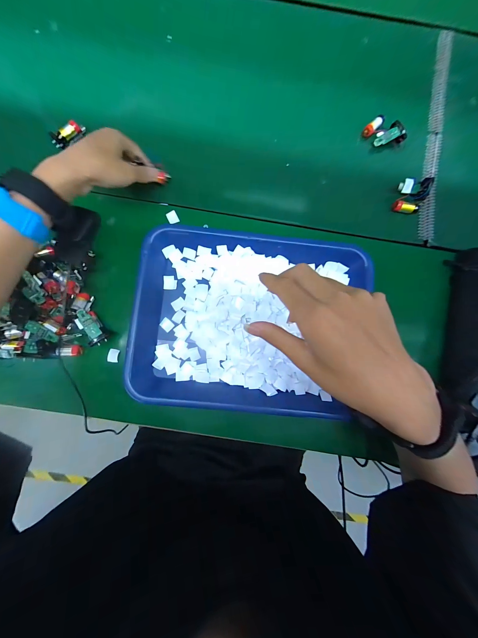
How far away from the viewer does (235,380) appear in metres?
0.332

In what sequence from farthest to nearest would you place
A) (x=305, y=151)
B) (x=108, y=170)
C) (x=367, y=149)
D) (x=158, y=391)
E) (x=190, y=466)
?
1. (x=305, y=151)
2. (x=367, y=149)
3. (x=190, y=466)
4. (x=158, y=391)
5. (x=108, y=170)

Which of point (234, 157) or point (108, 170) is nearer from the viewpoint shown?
point (108, 170)

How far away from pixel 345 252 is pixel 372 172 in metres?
0.172

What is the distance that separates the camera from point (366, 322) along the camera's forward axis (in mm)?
161

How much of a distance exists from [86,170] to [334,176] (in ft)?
1.368

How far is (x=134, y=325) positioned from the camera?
0.308 metres

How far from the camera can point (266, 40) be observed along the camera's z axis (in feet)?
1.366

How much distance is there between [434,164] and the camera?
1.262ft

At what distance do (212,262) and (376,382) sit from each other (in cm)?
26.9

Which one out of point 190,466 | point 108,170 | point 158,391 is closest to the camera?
point 108,170

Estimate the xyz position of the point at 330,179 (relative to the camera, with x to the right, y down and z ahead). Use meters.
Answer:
(0.180, -0.275, 0.441)

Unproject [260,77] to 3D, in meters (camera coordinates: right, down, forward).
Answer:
(0.042, -0.474, 0.440)

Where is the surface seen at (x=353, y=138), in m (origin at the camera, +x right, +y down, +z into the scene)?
(0.206, -0.325, 0.403)

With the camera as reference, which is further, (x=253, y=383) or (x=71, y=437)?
(x=71, y=437)

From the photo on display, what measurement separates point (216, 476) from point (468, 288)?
481 millimetres

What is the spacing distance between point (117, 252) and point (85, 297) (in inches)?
3.62

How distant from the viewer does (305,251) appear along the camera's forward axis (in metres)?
0.346

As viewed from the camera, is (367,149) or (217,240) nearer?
(217,240)

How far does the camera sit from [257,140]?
48.1 centimetres

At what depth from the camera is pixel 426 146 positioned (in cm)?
39.0

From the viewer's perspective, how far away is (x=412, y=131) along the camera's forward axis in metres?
0.380

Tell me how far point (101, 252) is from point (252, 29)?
491mm
